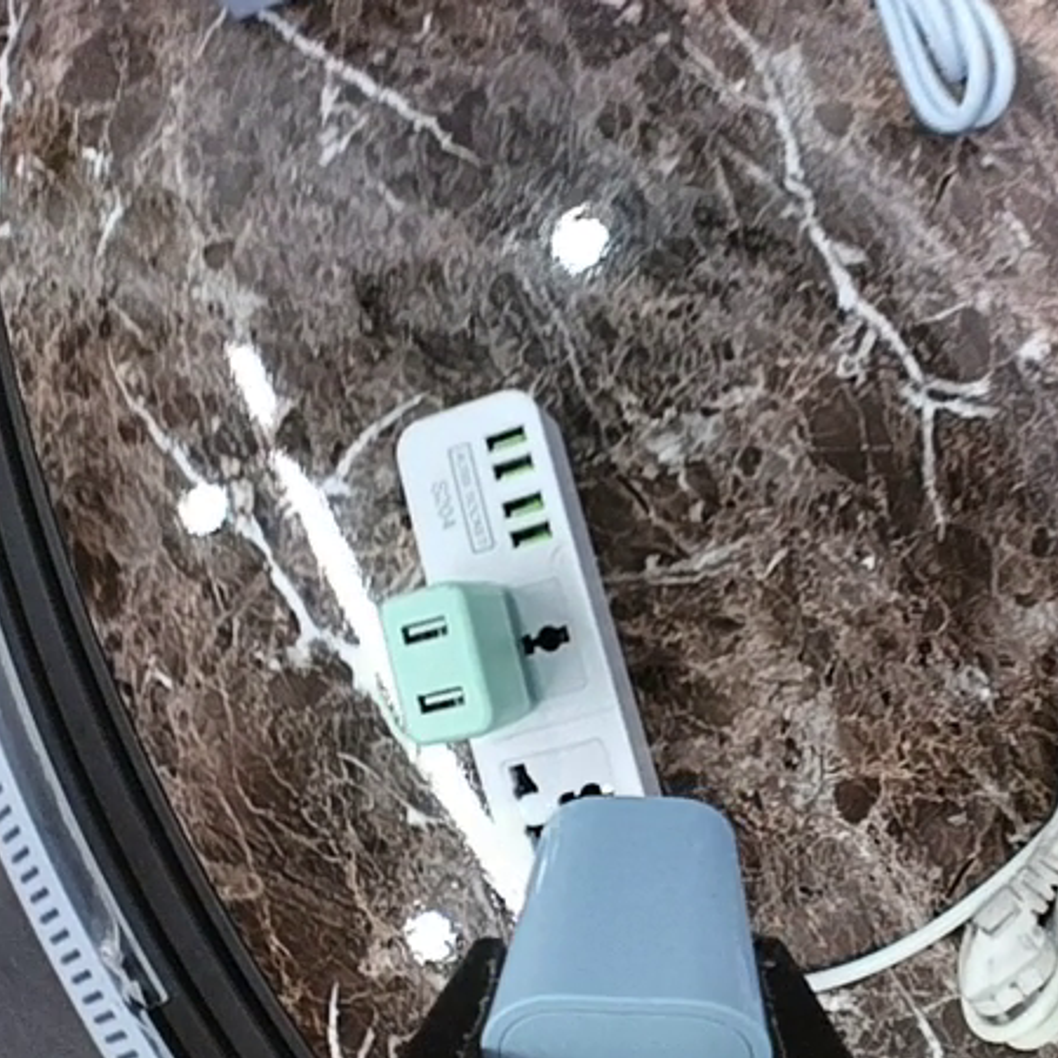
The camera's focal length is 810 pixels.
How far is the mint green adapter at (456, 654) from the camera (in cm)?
20.0
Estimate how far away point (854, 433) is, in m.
0.26
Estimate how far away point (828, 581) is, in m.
0.26
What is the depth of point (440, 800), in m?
0.27
